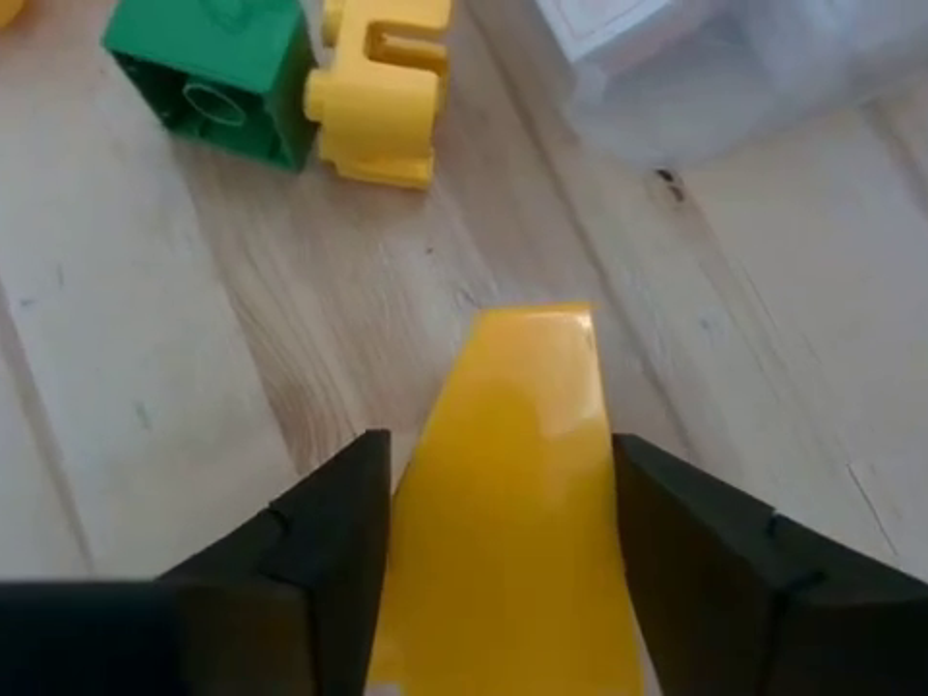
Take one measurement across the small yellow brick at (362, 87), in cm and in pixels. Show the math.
True size ≈ 2.5 cm
Edges: (305, 81), (446, 96)
Size in pixels = √((446 − 305)² + (96 − 81)²) = 142 px
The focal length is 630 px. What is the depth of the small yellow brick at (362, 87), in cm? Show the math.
Distance = focal length × true size ÷ size in pixels = 630 × 2.5 ÷ 142 = 11.1 cm
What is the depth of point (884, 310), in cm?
14.2
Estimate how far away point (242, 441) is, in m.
0.13
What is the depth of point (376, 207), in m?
0.14
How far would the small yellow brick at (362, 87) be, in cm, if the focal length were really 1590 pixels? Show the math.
Distance = focal length × true size ÷ size in pixels = 1590 × 2.5 ÷ 142 = 28.0 cm
